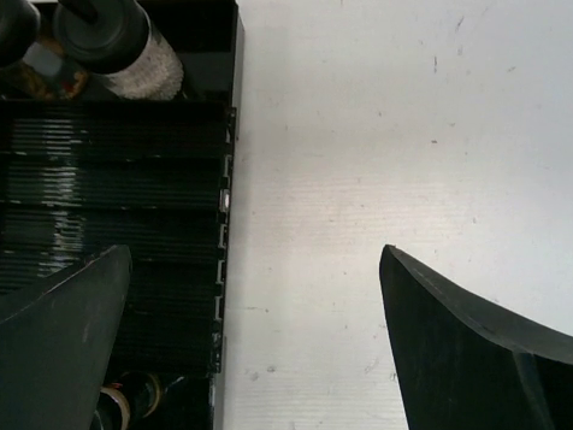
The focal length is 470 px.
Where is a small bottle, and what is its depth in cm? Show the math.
Location: (102, 28)
Edge pixels: (88, 68), (151, 22)
Apparent size = sqrt((151 - 88)**2 + (68 - 22)**2) = 78 px
True size ~ 5.6 cm
Depth = focal length * true size / apparent size = 470 * 5.6 / 78 = 33.7 cm
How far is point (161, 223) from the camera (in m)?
0.410
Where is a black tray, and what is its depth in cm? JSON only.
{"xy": [10, 187], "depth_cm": 42.9}
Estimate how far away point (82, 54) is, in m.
0.325
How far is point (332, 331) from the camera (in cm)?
39.0
